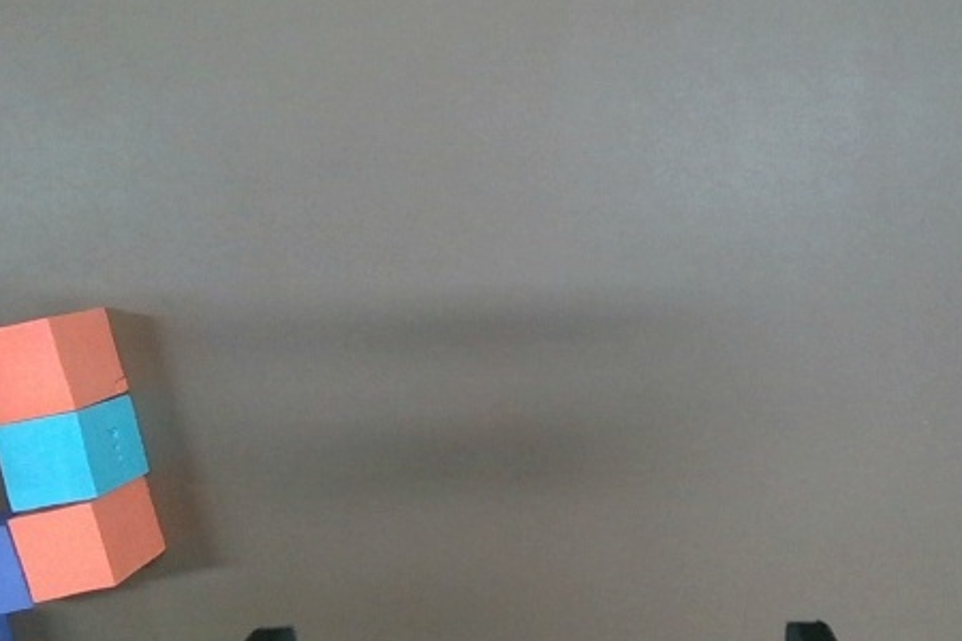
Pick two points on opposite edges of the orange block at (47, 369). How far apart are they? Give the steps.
True size ≈ 6.2 cm
Endpoints: (36, 319), (57, 413)
Apparent size = √((57 - 36)² + (413 - 319)²) = 96 px
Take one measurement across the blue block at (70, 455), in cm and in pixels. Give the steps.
True size ≈ 5.6 cm
Endpoints: (61, 415), (81, 498)
Apparent size = √((81 - 61)² + (498 - 415)²) = 85 px
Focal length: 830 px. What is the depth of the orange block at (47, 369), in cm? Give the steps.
Depth = focal length · true size / apparent size = 830 · 6.2 / 96 = 53.6 cm
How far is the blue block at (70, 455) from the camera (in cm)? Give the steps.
Depth = focal length · true size / apparent size = 830 · 5.6 / 85 = 54.7 cm
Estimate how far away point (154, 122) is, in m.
0.559
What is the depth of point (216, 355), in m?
0.580
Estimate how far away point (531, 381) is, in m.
0.572
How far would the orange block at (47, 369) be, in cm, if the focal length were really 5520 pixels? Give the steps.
Depth = focal length · true size / apparent size = 5520 · 6.2 / 96 = 356.5 cm
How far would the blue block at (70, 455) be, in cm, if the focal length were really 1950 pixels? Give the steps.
Depth = focal length · true size / apparent size = 1950 · 5.6 / 85 = 128.5 cm
